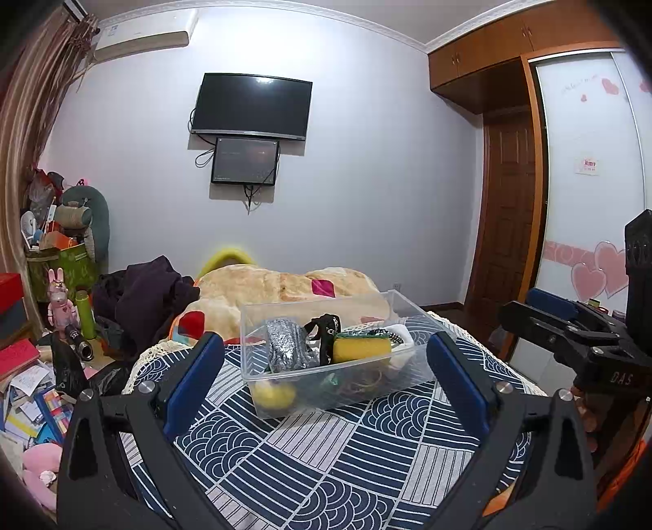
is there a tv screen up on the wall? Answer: yes, there is
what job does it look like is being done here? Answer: it looks like small items are being put into or taken out of a clear plastic bin on the bed.
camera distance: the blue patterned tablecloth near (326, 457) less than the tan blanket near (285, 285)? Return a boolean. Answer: true
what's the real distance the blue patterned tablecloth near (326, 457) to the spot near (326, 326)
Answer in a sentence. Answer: From the blue patterned tablecloth near (326, 457) to the spot near (326, 326) it is 0.146 meters.
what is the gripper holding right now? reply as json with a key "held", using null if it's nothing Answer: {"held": null}
